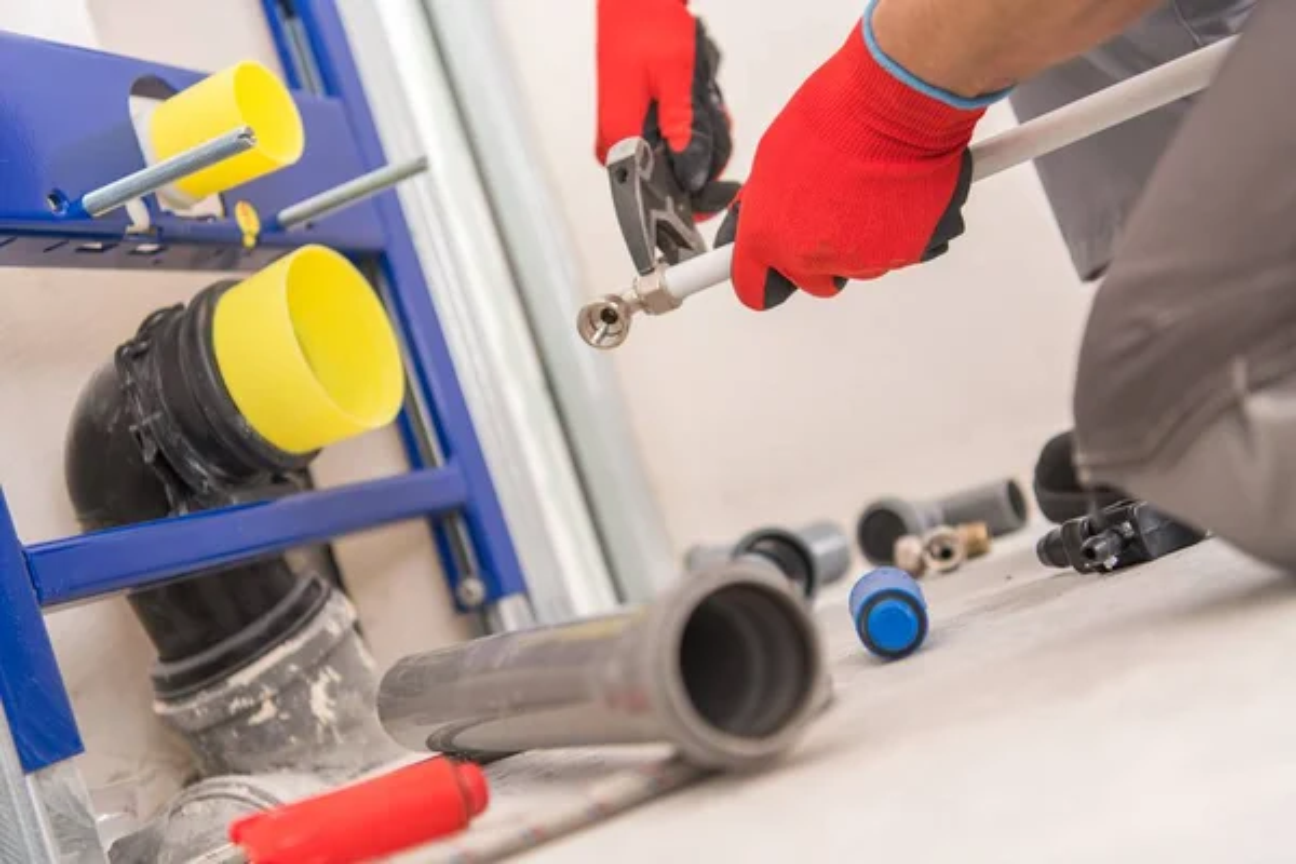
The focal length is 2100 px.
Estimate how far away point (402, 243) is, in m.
1.387
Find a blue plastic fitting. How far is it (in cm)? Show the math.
Location: (888, 612)
Opposite edges: (878, 569), (901, 657)
Size in the image = sqrt((901 - 878)^2 + (657 - 569)^2) = 91 px
Physical size ≈ 4.1 cm
Depth = focal length * physical size / size in the image = 2100 * 4.1 / 91 = 94.6 cm
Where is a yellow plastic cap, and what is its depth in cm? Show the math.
Location: (307, 353)
Opposite edges: (266, 268), (353, 435)
Size in the image = sqrt((353 - 266)^2 + (435 - 268)^2) = 188 px
Physical size ≈ 10.3 cm
Depth = focal length * physical size / size in the image = 2100 * 10.3 / 188 = 115.1 cm
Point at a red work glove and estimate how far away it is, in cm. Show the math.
Location: (852, 180)
Opposite edges: (739, 299), (938, 91)
Size in the image = sqrt((938 - 739)^2 + (299 - 91)^2) = 288 px
Physical size ≈ 13.5 cm
Depth = focal length * physical size / size in the image = 2100 * 13.5 / 288 = 98.4 cm
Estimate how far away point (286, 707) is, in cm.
117.8
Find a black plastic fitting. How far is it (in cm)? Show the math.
Location: (186, 467)
Opposite edges: (143, 325), (234, 670)
Size in the image = sqrt((234 - 143)^2 + (670 - 325)^2) = 357 px
Physical size ≈ 19.8 cm
Depth = focal length * physical size / size in the image = 2100 * 19.8 / 357 = 116.5 cm
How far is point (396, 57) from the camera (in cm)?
148.0
